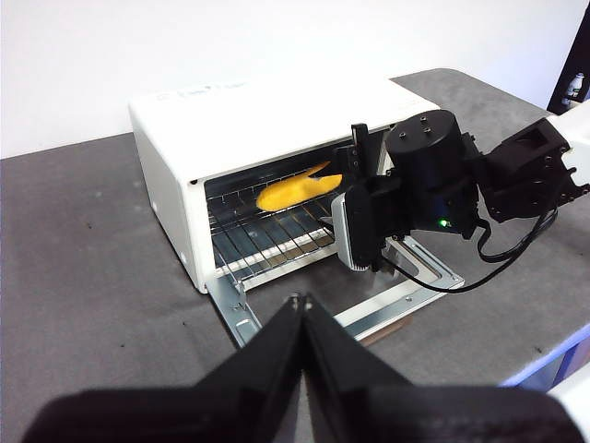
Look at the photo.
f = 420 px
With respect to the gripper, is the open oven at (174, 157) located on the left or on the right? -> Left
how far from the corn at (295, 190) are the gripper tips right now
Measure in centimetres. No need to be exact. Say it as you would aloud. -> Forty centimetres
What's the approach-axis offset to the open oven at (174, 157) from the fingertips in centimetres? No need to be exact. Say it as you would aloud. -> Thirty-three centimetres
